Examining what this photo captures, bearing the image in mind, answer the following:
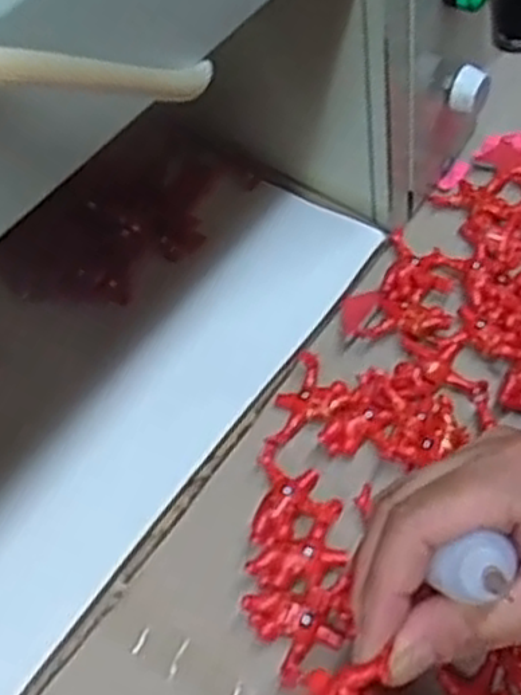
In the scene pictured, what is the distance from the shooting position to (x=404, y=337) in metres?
0.47

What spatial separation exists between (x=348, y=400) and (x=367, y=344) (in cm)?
4.1

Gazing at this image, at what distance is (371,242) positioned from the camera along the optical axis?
494mm

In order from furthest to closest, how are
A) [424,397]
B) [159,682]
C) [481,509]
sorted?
[424,397] → [159,682] → [481,509]

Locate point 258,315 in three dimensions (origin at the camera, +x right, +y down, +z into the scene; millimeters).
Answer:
(-1, -17, 486)

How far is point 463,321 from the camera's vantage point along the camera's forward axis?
1.556 ft

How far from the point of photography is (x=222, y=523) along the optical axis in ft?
1.46

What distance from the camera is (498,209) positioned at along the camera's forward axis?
19.82 inches

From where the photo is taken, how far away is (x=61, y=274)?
49.4cm

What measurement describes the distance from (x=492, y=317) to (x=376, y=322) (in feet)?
0.20

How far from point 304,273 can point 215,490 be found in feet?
0.40

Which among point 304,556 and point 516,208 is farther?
point 516,208

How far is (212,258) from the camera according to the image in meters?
0.51

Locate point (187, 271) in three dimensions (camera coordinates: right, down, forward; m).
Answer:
(-0.039, -0.041, 0.504)

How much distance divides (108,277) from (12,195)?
24.9 cm

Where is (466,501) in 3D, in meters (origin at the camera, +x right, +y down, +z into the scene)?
(0.066, 0.048, 0.302)

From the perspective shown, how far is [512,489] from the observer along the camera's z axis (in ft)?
0.99

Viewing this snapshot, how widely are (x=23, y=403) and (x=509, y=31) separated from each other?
380 millimetres

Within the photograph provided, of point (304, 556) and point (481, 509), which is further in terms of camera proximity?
point (304, 556)

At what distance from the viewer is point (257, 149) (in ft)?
1.74

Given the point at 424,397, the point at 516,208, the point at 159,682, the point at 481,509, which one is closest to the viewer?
the point at 481,509

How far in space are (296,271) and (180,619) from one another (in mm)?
178
